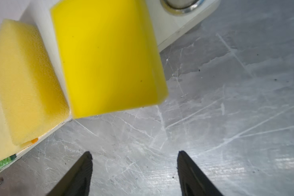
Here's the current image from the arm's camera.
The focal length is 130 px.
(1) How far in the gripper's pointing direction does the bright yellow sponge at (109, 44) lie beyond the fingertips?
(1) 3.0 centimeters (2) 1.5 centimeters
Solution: (1)
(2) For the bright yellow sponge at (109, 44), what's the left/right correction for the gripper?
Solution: 1.6 centimeters left
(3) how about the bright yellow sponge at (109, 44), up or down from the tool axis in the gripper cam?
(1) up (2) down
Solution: (1)
